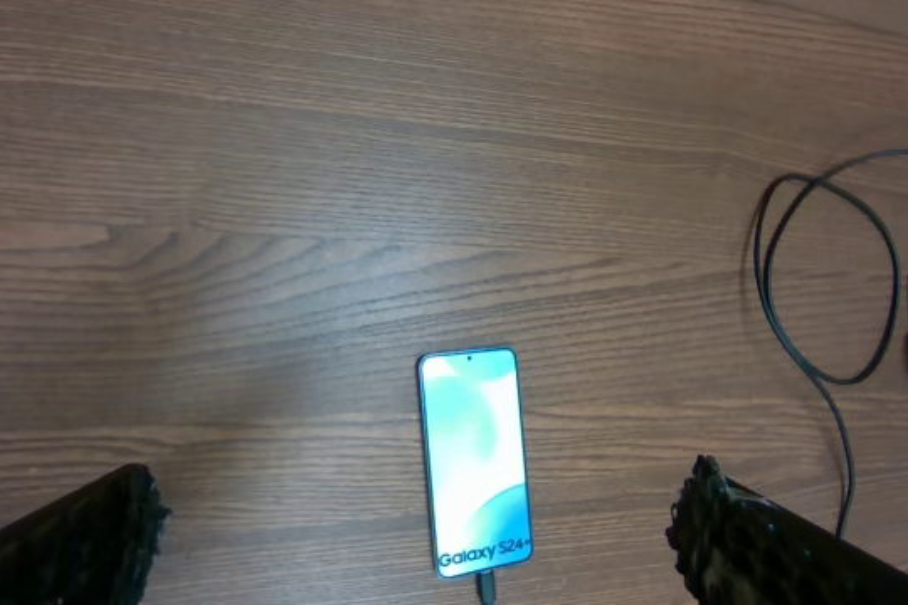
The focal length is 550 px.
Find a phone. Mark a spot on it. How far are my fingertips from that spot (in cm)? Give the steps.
Where the fingertips would meet: at (422, 496), depth ≈ 9.5 cm
Phone: at (469, 385), depth ≈ 39.6 cm
Ahead = object depth - fingertip depth = 39.6 - 9.5 = 30.1 cm
Right of the fingertips ≈ 3.1 cm
Down from the fingertips ≈ 2.6 cm
Distance = √(ahead² + right² + down²) = √(30.1² + 3.1² + 2.6²) = 30.4 cm
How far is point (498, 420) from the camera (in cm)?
40.1
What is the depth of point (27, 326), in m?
0.32
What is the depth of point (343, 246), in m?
0.38
